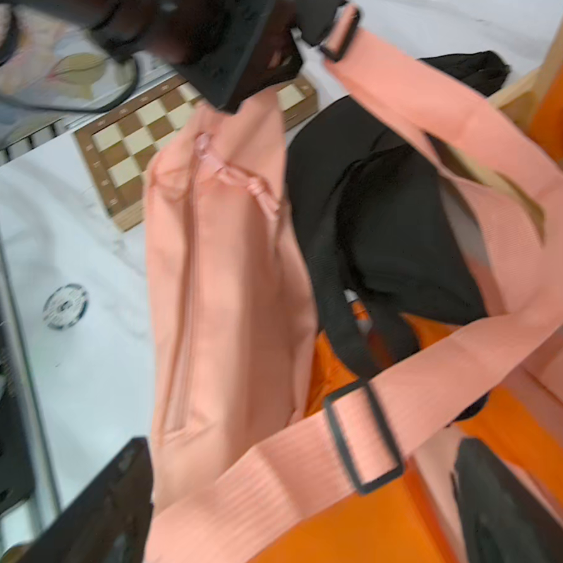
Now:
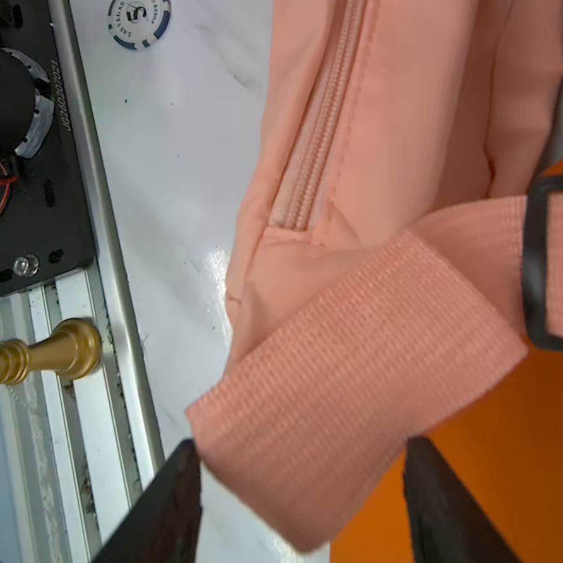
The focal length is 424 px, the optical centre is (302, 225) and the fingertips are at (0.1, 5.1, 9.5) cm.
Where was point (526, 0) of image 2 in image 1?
[283, 266]
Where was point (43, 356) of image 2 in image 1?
out of view
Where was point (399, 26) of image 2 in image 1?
[212, 312]
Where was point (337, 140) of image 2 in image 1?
[191, 377]
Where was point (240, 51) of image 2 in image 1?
[134, 316]
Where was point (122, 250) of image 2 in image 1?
[56, 477]
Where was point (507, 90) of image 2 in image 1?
[294, 310]
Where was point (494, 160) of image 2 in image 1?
[293, 350]
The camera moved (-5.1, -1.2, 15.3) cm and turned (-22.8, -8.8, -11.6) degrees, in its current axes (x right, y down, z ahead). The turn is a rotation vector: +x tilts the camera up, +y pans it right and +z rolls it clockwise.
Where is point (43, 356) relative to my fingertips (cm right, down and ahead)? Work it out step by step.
Same point in image 1: out of view, so can't triangulate
Estimated depth ~ 20.4 cm
Right of the camera ~ -12.5 cm
Down from the camera ~ 5.9 cm
From the fingertips = (right, down, depth) - fingertips = (-12.5, 5.9, 20.4) - (0.1, 5.1, 9.5) = (-12.6, 0.8, 10.9) cm
Would closing now pinch that exact spot? no
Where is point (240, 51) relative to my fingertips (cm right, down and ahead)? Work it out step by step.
Same point in image 1: (134, 316)
Lens distortion: small, but non-square pixels can throw off triangulation
Estimated depth ~ 23.6 cm
Right of the camera ~ -3.4 cm
Down from the camera ~ -9.0 cm
From the fingertips = (right, down, depth) - fingertips = (-3.4, -9.0, 23.6) - (0.1, 5.1, 9.5) = (-3.5, -14.1, 14.1) cm
Would closing now pinch that exact spot? no
